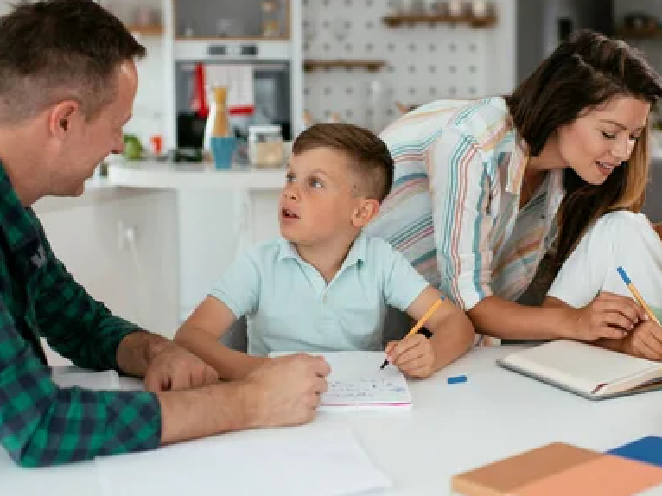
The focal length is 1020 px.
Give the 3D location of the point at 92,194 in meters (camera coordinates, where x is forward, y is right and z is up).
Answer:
(3.70, -0.86, 0.19)

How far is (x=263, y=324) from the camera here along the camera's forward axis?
1781mm

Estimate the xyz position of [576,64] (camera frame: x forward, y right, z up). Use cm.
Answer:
(182, 44, 33)

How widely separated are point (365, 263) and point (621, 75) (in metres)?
0.56

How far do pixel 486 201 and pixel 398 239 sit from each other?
290 millimetres

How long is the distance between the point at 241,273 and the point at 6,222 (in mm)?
550

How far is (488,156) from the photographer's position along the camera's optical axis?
1804 millimetres

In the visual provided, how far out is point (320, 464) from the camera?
3.55 feet

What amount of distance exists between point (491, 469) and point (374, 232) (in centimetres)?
111

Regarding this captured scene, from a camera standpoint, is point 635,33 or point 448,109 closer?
point 448,109

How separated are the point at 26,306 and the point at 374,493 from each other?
59 centimetres

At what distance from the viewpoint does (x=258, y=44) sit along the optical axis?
644 centimetres

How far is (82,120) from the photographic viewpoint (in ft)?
4.12

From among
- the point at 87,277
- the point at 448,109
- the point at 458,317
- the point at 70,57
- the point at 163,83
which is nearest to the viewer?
the point at 70,57

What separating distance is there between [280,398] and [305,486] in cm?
21

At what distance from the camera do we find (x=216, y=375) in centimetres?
143

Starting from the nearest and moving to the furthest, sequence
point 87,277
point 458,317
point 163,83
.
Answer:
point 458,317, point 87,277, point 163,83

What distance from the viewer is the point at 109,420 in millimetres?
1103

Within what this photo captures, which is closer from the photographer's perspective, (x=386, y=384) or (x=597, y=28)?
(x=386, y=384)

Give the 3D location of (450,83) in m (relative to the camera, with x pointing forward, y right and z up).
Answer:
(7.13, 0.83, 1.15)

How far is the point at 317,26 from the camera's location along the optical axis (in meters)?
6.88

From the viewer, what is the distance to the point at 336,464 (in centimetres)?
108

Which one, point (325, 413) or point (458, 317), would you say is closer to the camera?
point (325, 413)
